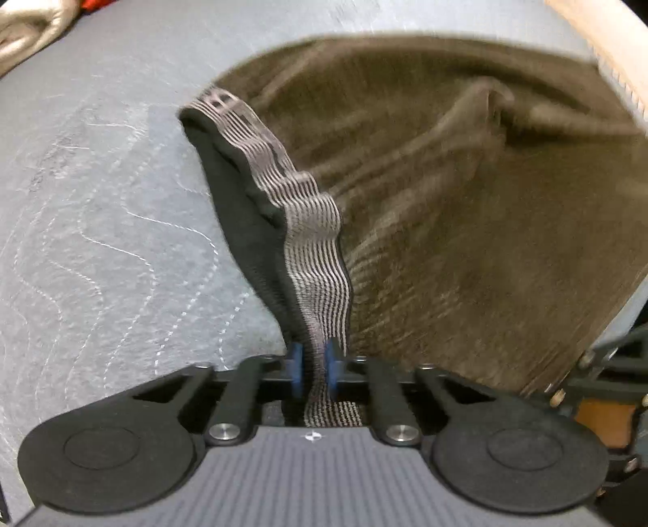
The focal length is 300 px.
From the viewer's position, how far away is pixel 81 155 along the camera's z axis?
0.820 feet

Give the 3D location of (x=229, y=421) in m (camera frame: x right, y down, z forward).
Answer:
(-0.021, 0.035, 0.065)

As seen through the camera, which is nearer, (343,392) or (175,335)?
(343,392)

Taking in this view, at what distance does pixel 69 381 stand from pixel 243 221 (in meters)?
0.218

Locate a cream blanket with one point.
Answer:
(24, 28)

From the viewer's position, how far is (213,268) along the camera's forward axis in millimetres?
227

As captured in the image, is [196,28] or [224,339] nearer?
[224,339]

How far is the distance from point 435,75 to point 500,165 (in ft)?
0.402

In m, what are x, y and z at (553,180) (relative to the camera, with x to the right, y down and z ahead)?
(0.274, -0.110, 0.257)

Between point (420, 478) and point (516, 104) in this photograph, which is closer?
point (420, 478)

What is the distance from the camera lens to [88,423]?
2.09 inches

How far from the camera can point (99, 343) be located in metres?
0.206

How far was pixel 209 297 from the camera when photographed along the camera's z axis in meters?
0.222

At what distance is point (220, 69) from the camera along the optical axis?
28.4cm

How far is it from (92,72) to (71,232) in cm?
29.2

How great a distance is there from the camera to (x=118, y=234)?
230 mm

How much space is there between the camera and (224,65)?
286mm

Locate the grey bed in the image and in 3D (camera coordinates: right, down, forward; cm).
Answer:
[101,202], at (-21.1, -7.2, 23.7)

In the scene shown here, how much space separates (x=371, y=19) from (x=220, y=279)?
43.2 centimetres
